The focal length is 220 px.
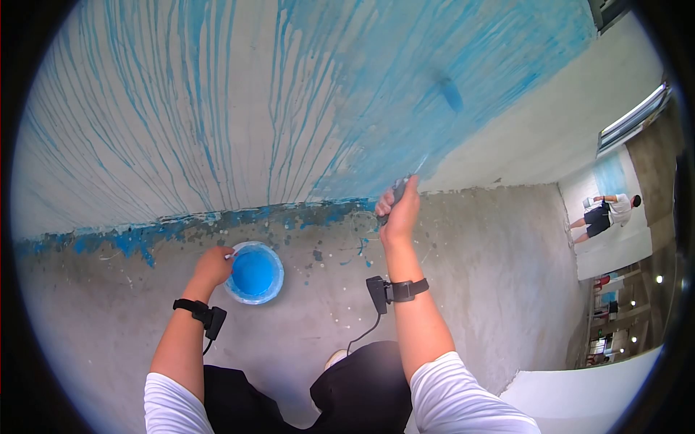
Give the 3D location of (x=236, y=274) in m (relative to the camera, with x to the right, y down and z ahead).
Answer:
(-0.349, 0.209, 0.594)

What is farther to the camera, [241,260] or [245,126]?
[241,260]

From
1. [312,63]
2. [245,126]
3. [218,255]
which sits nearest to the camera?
[312,63]

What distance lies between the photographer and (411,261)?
1.223ft

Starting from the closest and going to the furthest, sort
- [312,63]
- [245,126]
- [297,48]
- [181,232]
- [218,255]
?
[297,48] < [312,63] < [245,126] < [218,255] < [181,232]

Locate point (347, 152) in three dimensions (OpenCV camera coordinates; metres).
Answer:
(-0.009, -0.133, 0.549)

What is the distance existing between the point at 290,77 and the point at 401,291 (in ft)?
1.257

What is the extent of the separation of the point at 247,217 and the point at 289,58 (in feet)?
1.982

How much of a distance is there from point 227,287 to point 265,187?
1.002 feet

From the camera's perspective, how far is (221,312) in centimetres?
34.7

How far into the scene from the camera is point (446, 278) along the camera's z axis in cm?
98.8

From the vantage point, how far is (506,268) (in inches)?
50.80

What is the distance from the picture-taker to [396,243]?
0.375 metres

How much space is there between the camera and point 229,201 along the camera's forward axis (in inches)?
24.85

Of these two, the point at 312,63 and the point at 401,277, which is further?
the point at 401,277

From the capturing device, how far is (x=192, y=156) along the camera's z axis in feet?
1.189

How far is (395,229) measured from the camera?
0.375m

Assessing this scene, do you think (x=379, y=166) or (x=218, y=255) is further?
(x=379, y=166)

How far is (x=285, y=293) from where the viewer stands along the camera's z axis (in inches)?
27.29

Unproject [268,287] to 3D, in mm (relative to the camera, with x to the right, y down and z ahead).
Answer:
(-252, 249, 617)

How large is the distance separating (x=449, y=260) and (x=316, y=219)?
70.5 centimetres

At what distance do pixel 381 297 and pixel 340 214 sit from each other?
53.2 centimetres

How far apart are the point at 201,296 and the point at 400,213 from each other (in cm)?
38.3
